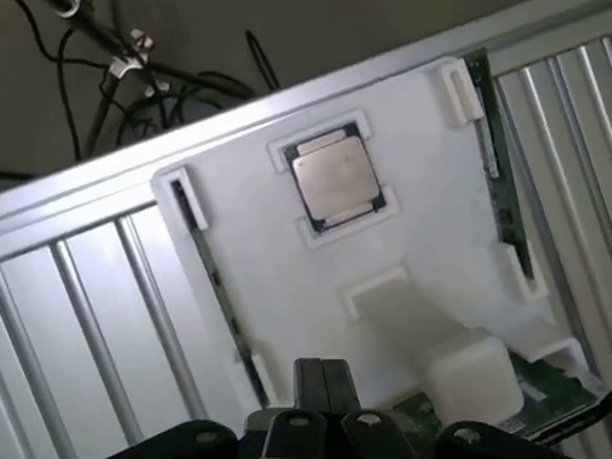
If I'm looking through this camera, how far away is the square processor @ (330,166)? 317 millimeters
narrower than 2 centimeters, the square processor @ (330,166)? no
